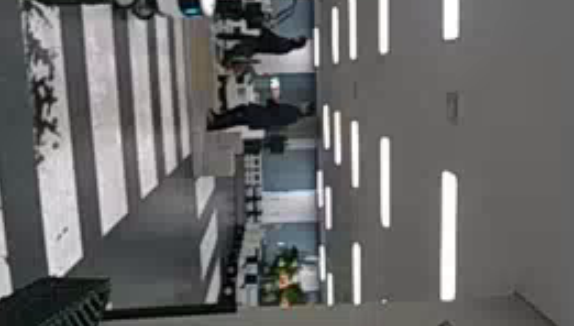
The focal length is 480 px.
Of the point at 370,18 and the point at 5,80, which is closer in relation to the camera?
the point at 5,80

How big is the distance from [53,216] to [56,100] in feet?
1.99

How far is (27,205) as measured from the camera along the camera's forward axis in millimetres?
2181

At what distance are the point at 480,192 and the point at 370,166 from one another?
3909 millimetres

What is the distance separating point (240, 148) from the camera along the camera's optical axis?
8.11m

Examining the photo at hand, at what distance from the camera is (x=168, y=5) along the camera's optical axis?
11.366 feet

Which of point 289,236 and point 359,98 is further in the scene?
point 289,236

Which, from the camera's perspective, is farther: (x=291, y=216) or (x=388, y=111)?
(x=291, y=216)

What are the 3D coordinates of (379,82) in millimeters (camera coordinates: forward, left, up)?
(6802, -1328, 1158)

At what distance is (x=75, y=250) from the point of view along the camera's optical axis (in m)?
2.69

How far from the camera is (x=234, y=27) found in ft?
30.16

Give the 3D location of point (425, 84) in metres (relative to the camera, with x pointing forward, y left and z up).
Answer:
(4.813, -1.410, 0.798)

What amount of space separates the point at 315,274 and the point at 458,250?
30.000 ft

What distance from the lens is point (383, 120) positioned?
670.3 cm

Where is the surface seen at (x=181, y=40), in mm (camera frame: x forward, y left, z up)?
(5954, 1328, 1545)

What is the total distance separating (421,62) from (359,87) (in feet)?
10.95

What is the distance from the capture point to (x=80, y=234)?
2.76 meters

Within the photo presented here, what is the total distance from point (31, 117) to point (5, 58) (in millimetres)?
320

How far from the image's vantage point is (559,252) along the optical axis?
8.673ft

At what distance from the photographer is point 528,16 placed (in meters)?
2.83

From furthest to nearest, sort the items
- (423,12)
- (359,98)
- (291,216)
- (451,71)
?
(291,216)
(359,98)
(423,12)
(451,71)

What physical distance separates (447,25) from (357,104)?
4292 millimetres

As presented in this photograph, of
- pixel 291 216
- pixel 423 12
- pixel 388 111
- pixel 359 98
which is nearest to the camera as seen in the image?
pixel 423 12
